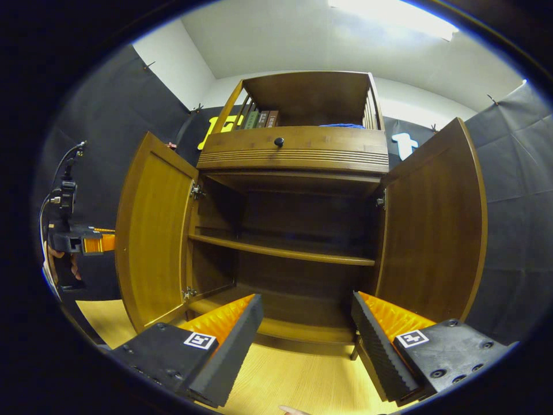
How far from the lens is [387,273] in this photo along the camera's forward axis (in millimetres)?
296

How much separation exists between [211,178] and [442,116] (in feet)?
6.665

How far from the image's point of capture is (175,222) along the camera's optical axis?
17.91 inches

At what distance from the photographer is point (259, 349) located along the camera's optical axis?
0.396 metres

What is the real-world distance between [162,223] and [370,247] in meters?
0.544

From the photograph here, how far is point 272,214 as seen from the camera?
777mm

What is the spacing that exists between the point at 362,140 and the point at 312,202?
1.264 ft

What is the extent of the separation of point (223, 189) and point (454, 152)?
66.9 cm

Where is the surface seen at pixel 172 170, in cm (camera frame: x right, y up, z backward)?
(-27.9, 10.9, -42.6)

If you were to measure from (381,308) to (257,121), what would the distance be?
0.892m

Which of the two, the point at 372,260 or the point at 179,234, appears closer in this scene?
the point at 372,260

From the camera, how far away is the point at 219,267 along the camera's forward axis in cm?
66.3

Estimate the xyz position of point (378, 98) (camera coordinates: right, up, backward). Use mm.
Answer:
(322, 426, -452)

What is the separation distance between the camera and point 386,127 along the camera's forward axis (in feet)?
3.115

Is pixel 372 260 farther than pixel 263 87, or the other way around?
pixel 263 87

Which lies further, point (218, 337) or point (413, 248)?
point (413, 248)

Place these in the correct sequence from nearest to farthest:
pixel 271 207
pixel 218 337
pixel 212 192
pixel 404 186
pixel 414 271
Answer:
pixel 218 337, pixel 414 271, pixel 404 186, pixel 212 192, pixel 271 207

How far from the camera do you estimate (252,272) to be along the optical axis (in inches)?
30.37

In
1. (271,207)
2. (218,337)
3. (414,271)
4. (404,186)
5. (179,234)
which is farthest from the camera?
(271,207)

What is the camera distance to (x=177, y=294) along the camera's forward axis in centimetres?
43.4

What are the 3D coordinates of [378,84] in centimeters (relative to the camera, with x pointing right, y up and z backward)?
(95.5, 144.7, -125.8)

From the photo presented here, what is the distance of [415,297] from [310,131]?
484mm

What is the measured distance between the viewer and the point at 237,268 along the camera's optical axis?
2.579 ft
